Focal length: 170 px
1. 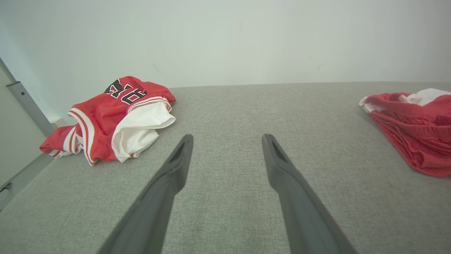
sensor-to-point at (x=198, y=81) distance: 64.4 centimetres.
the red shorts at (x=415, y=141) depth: 20.6 centimetres.
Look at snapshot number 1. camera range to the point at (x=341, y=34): 53.0 centimetres.
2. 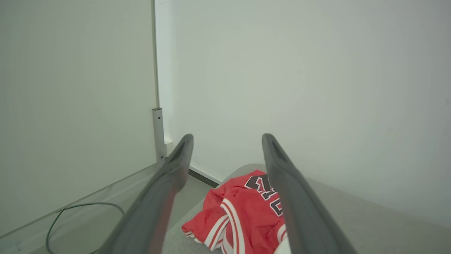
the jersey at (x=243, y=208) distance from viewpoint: 28.2 centimetres.
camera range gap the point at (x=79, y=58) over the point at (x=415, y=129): 11.0 centimetres.
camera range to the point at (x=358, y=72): 47.4 centimetres.
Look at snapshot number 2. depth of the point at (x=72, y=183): 61.5 centimetres.
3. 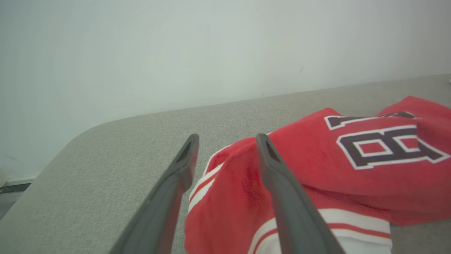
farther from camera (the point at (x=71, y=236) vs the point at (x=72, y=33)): The point at (x=72, y=33).
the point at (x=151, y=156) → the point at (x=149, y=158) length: 0.6 centimetres.
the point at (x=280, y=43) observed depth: 47.3 centimetres.
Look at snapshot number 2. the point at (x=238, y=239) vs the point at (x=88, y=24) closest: The point at (x=238, y=239).
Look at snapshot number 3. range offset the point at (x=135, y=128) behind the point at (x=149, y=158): 8.3 centimetres.
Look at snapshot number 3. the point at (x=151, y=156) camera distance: 25.3 centimetres.
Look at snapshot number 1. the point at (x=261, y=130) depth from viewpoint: 26.7 centimetres.
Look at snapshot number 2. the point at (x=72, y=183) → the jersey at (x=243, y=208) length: 69.8 centimetres.
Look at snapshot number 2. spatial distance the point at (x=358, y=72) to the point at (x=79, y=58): 87.0 centimetres.
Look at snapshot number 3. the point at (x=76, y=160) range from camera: 27.6 centimetres.
